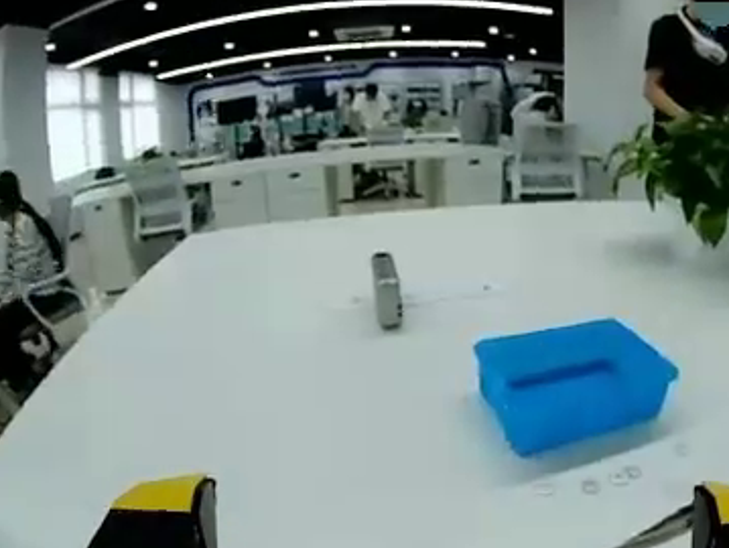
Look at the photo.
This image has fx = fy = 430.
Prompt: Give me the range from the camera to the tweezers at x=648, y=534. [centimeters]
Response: around 20.9 centimeters

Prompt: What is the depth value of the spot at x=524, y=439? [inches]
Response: around 12.0 inches

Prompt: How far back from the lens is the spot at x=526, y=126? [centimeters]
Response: around 265.7 centimeters

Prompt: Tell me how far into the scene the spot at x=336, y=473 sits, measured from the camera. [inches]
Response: around 12.9 inches

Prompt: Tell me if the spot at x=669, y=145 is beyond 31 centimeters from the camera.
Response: yes

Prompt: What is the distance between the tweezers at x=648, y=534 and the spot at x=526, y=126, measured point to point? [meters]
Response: around 2.874 meters

